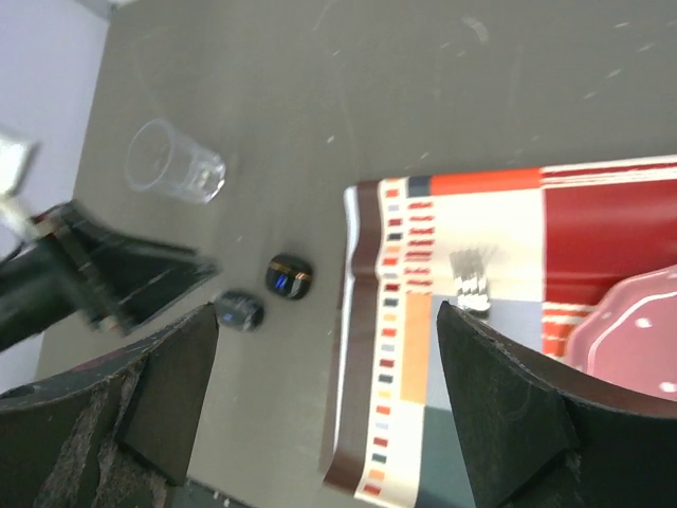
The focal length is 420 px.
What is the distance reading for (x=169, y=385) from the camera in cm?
10.4

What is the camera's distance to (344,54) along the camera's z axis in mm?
473

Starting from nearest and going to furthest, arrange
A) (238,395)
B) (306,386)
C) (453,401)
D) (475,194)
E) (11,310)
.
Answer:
(453,401) < (11,310) < (475,194) < (306,386) < (238,395)

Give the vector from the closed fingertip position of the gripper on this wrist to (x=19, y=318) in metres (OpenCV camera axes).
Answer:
(-0.206, 0.020, 0.120)

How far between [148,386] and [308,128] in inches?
16.81

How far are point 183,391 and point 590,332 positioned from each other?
29.1 cm

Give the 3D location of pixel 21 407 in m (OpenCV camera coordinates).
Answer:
(-0.046, 0.022, 0.060)

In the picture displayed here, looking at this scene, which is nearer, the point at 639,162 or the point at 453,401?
the point at 453,401

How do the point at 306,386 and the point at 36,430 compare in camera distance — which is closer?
the point at 36,430

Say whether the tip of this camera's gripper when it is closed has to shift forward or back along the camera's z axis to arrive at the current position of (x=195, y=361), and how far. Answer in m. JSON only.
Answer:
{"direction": "back", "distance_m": 0.026}

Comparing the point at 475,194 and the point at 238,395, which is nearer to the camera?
the point at 475,194

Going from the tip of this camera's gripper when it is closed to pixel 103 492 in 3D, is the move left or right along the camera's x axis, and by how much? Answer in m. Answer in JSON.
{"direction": "left", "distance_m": 0.039}

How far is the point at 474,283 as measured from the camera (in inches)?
13.90

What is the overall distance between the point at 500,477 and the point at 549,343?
0.261 m

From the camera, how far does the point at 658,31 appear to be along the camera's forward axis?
323 mm

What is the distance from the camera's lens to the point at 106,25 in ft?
2.605

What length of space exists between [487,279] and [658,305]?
0.117 m

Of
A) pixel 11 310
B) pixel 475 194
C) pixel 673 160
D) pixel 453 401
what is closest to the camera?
pixel 453 401

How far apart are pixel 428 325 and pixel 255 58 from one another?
41.4 centimetres

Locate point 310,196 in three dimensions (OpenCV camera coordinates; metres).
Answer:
(-0.031, -0.068, 0.461)

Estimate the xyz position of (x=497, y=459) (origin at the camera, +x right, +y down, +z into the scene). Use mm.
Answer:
(37, 47, 96)

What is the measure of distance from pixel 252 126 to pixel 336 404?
1.148 ft

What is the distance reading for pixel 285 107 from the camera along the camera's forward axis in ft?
1.651

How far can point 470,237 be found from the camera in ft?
1.195

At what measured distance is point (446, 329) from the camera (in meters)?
0.138

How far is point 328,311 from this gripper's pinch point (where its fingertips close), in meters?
0.279

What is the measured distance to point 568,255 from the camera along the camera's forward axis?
1.061 ft
